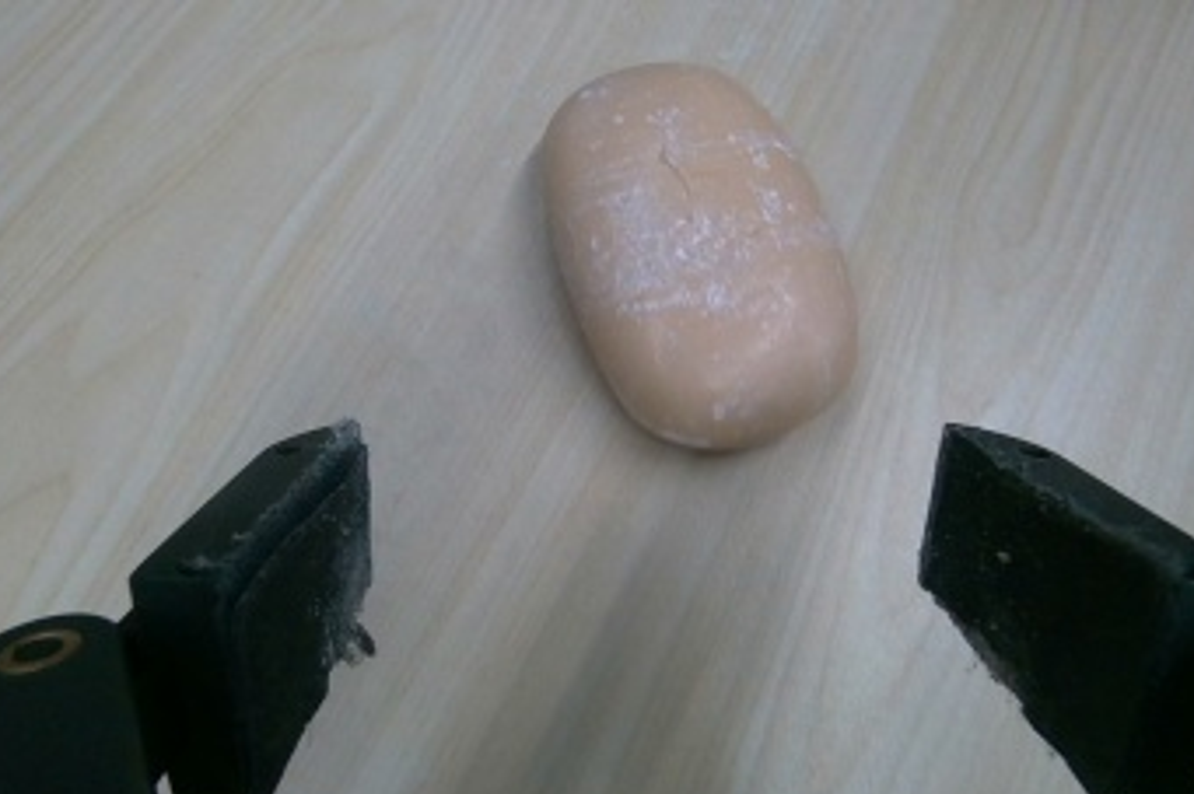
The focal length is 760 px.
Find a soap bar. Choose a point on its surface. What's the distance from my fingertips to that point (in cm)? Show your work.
Where the fingertips would meet: at (646, 470), depth ≈ 11.4 cm
Soap bar: at (691, 236), depth ≈ 15.4 cm
Ahead = object depth - fingertip depth = 15.4 - 11.4 = 4.0 cm
Right of the fingertips ≈ 1.3 cm
Down from the fingertips ≈ -4.5 cm
Straight-line distance = sqrt(ahead^2 + right^2 + down^2) = sqrt(4.0^2 + 1.3^2 + (-4.5)^2) = 6.2 cm
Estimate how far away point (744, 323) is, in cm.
14.8
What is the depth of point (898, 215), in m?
0.187
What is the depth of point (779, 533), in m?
0.161
